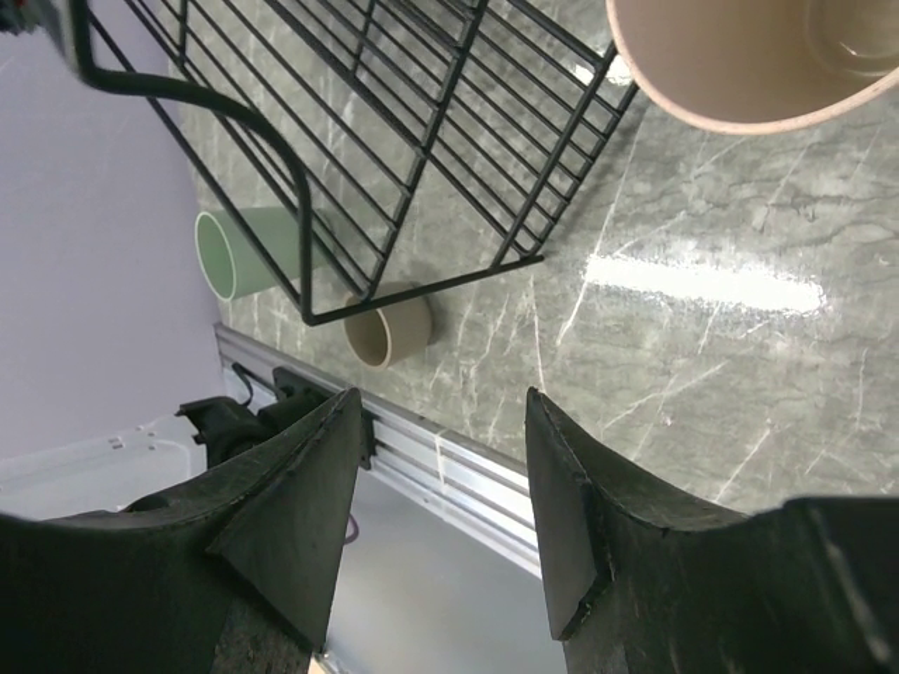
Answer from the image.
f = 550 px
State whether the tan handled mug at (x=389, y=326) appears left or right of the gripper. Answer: Left, no doubt.
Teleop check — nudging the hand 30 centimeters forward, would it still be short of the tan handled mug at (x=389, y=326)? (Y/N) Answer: N.
